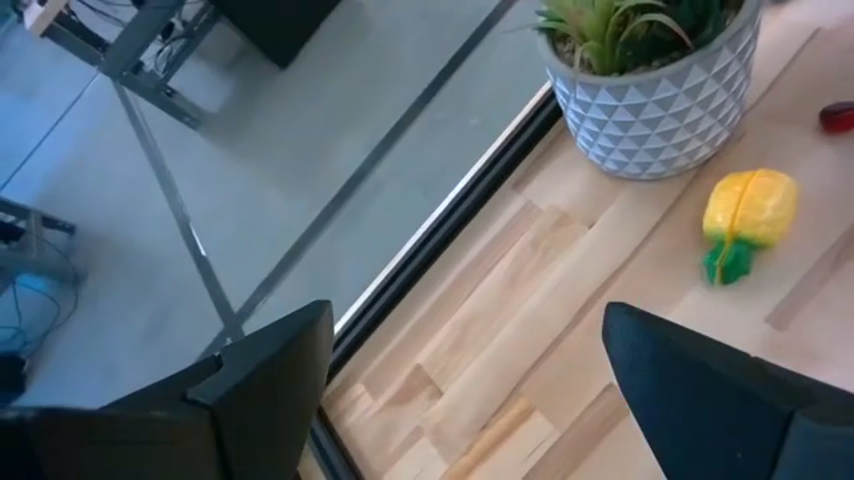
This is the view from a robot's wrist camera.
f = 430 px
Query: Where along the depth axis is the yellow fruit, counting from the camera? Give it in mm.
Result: 273 mm
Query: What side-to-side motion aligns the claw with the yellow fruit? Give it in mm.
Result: 194 mm right
